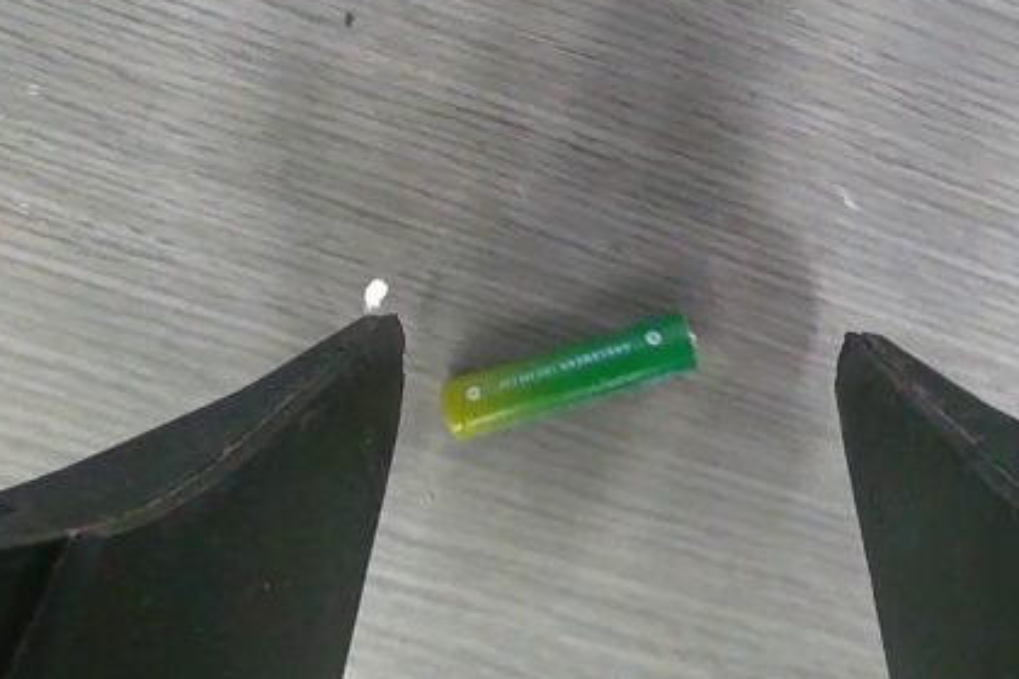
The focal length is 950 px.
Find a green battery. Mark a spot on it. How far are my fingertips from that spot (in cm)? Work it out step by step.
Where the fingertips would meet: at (616, 351), depth: about 14.9 cm
Green battery: at (488, 401), depth: about 15.8 cm
Ahead = object depth - fingertip depth = 15.8 - 14.9 = 0.9 cm
Right of the fingertips: about -2.1 cm
Down from the fingertips: about 0.9 cm
Distance = sqrt(ahead^2 + right^2 + down^2) = sqrt(0.9^2 + (-2.1)^2 + 0.9^2) = 2.5 cm
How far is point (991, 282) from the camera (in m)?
0.167
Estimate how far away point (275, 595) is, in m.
0.100
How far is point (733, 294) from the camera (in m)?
0.164
